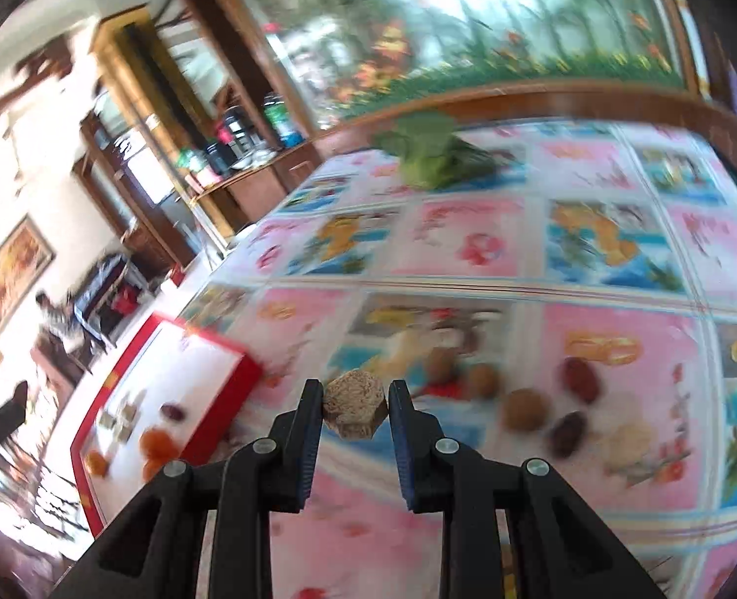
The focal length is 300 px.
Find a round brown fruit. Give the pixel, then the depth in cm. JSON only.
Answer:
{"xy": [523, 407], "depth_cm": 12.3}

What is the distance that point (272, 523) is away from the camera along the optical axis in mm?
137

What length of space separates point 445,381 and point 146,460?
0.901 feet

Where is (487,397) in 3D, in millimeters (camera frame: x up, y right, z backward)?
(-53, 65, -151)

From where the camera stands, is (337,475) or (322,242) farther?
(322,242)

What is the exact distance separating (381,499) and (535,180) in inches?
12.84

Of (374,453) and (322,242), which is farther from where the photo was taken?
(322,242)

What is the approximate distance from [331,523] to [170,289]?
3.34m

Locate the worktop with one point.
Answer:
(621, 475)

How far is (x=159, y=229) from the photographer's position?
282.8 cm

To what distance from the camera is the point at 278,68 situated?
3.450ft

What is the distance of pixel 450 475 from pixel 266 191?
5.196 feet

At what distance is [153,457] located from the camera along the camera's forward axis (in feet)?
0.56

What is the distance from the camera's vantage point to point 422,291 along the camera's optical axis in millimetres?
230

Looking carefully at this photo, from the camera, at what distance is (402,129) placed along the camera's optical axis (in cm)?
31.8

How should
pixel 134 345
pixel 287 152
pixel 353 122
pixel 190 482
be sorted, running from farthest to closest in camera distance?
pixel 287 152, pixel 353 122, pixel 134 345, pixel 190 482

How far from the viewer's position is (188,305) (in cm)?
38.3

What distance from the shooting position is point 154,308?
8.881 ft

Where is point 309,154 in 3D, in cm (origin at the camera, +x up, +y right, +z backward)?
(69.7, -27.3, -131.6)
